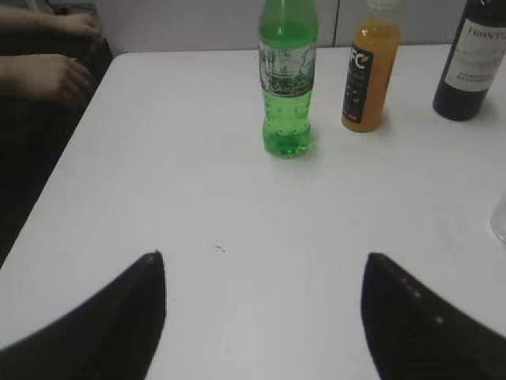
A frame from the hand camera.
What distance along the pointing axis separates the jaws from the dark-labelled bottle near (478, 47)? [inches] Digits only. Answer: 13.7
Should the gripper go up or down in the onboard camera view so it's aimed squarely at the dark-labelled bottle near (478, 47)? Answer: up
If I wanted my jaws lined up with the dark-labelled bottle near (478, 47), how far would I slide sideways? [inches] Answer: right by 9.4
